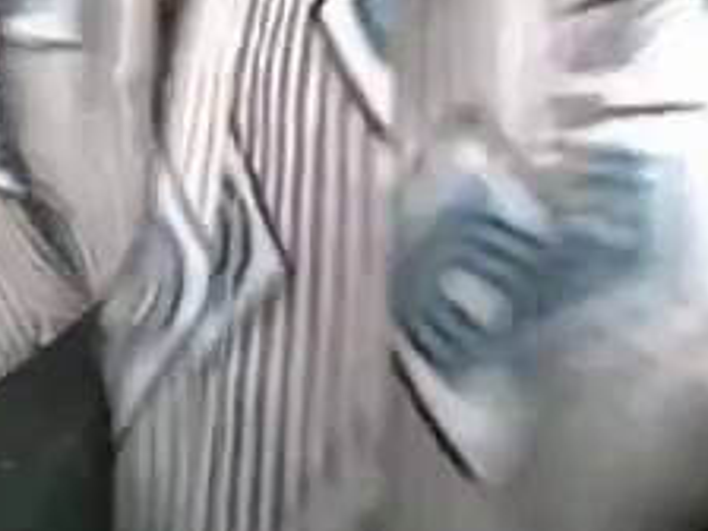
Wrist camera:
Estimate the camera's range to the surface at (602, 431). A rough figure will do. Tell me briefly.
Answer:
That's 8 centimeters.
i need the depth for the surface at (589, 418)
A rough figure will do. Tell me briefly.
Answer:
8 centimeters, roughly.
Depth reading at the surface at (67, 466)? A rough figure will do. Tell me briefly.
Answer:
Depth: 8 centimeters.
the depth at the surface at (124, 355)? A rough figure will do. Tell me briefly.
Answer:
Maybe 9 centimeters.
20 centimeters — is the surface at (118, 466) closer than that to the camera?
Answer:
Yep.
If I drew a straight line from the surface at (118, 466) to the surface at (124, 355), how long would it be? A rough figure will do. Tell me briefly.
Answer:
Around 1 centimeter.
